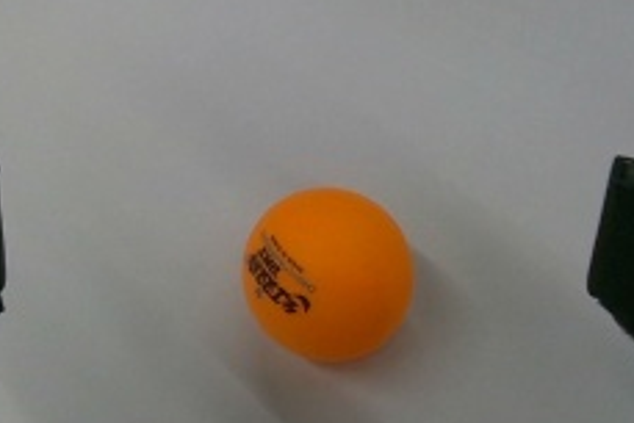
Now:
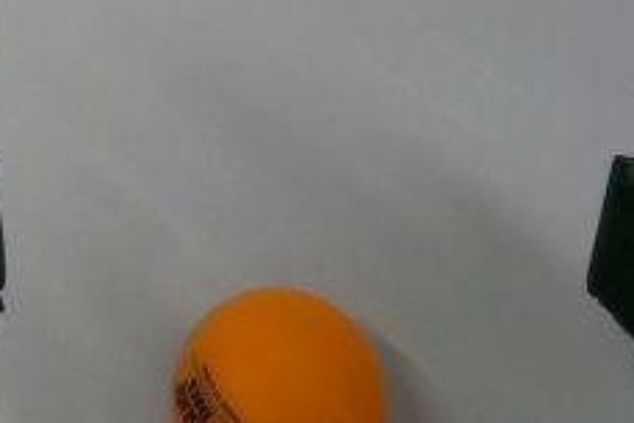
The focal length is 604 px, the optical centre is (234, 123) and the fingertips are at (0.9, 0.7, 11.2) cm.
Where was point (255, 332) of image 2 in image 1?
[311, 212]
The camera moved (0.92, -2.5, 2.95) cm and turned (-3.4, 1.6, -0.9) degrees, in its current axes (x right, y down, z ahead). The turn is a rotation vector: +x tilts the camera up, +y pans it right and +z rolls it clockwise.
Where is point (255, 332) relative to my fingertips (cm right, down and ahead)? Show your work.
In image 1: (311, 212)
Lens distortion: small
With the camera's turn undone = (311, 212) rotated by (3.4, -1.6, 0.9) degrees = (292, 176)
Disparity in y = 176 - 332 = -156 px
Pixels from centre = 176 - 123 = 53 px
Depth = (focal length × move down - pixels from centre × move ahead) / disparity = (604 × (-2.5) - 53 × 2.95) / (-156) = (-1510 - 156.35) / (-156) = -1666.35 / (-156) = 10.7 cm
Right of the camera = (x - centre x) × depth / focal length = (255 - 234) × 10.7 / 604 = 0.4 cm
Down from the camera = (y - centre y) × depth / focal length = (332 - 123) × 10.7 / 604 = 3.7 cm
From the fingertips = (right, down, depth) - fingertips = (0.4, 3.7, 10.7) - (0.9, 0.7, 11.2) = (-0.5, 3.0, -0.5) cm
If I closed now, would that point be between the fingertips? no
